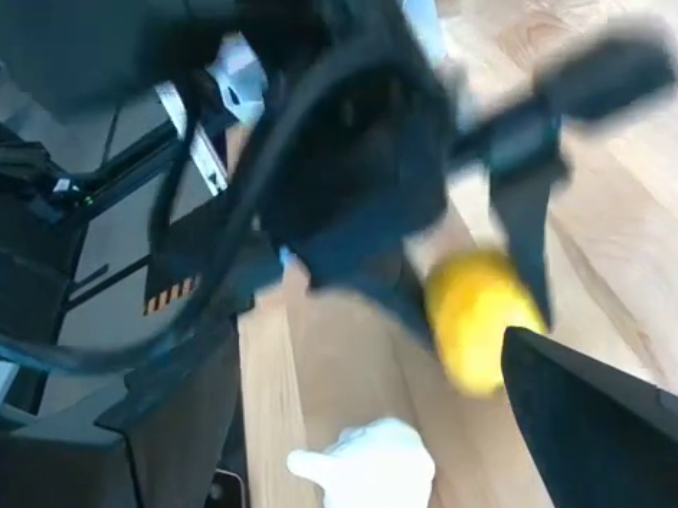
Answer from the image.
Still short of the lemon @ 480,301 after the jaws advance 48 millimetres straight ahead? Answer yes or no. Yes
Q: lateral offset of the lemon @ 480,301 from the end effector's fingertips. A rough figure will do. Right: 5 centimetres
